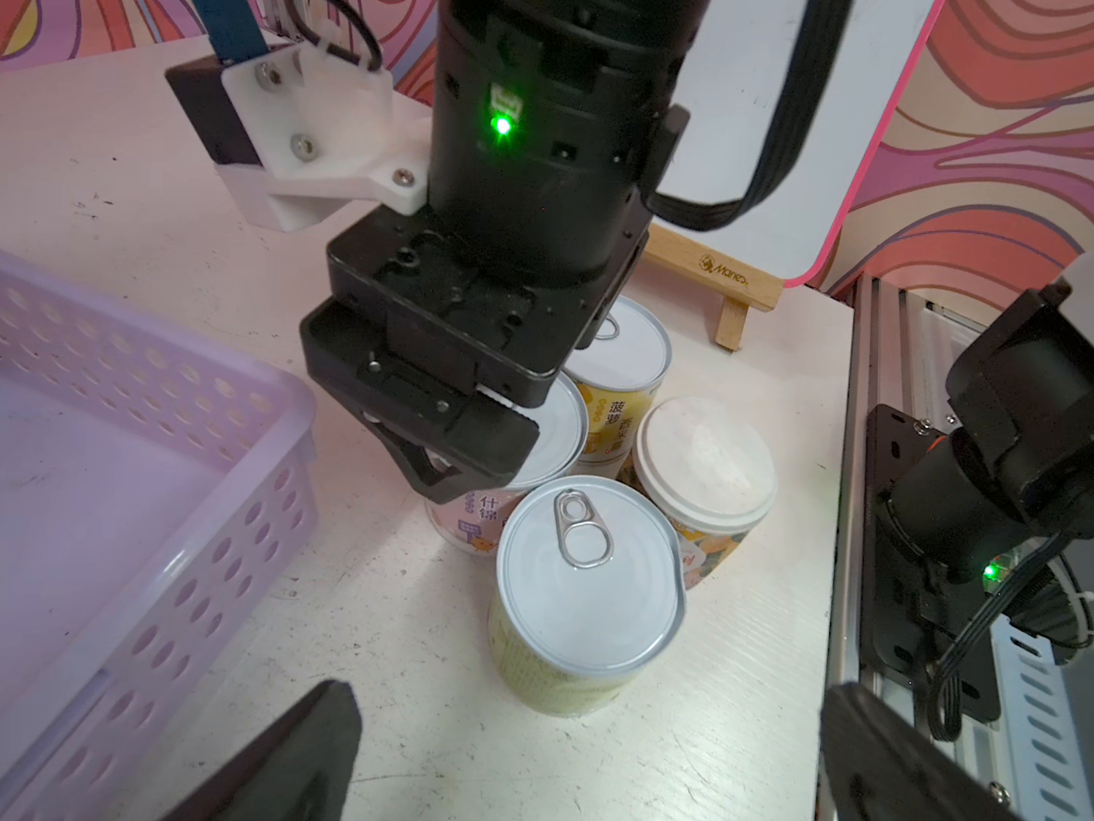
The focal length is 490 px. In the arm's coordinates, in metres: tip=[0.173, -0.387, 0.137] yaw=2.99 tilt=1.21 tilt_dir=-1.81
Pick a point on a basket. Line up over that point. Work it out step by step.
Basket: pixel (84, 556)
Where the gripper would land: (516, 802)
Error right in the image: about -0.184 m
Error up in the image: about 0.071 m
Image right, in the arm's axes = (cos(yaw), sin(yaw)) = (cos(2.99), sin(2.99)) = (-0.989, 0.151)
Image up, in the arm's axes = (-sin(yaw), cos(yaw)) = (-0.151, -0.989)
Move = error right * image right + error up * image up = -0.184 * (-0.989, 0.151) + 0.071 * (-0.151, -0.989) = (0.171, -0.098) m
Goal = tip + move = (0.173, -0.387) + (0.171, -0.098) = (0.344, -0.485) m
Distance to move = sqrt(0.171^2 + (-0.098)^2) = 0.197 m
Already lined up (within 0.02 m)? 0.197 >= 0.02, so no
